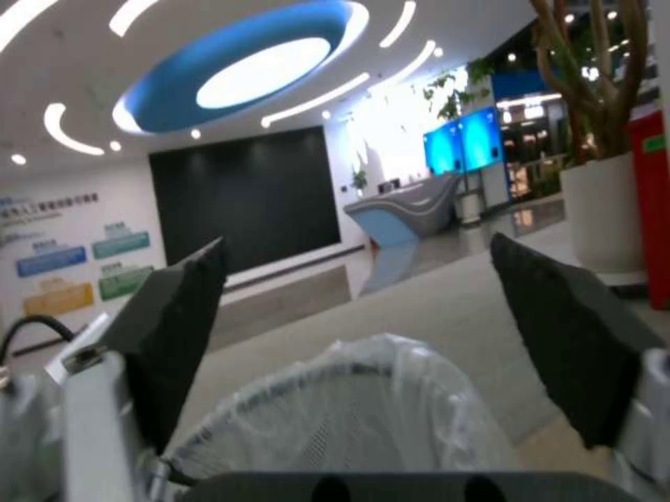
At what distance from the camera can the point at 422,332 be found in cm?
169.8

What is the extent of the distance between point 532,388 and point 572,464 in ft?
1.032

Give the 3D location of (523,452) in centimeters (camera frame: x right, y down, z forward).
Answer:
(43.4, 35.3, 76.3)

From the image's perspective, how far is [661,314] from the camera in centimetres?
116.9

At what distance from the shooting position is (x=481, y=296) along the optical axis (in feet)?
6.493

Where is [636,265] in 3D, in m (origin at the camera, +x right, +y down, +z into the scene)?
(1.210, 0.051, 1.334)

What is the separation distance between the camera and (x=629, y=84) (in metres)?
1.367

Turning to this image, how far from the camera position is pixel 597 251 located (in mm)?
1428

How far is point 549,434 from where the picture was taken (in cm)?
79.4

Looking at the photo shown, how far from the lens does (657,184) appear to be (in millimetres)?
1193

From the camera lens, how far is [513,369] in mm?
1122

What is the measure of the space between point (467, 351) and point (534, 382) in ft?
1.150

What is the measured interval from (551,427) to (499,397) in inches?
7.20

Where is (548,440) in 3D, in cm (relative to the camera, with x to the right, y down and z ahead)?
(49.8, 33.6, 77.2)

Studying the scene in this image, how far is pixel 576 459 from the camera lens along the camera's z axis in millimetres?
694

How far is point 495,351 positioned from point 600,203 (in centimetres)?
65.5

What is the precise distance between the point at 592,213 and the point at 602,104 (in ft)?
1.219
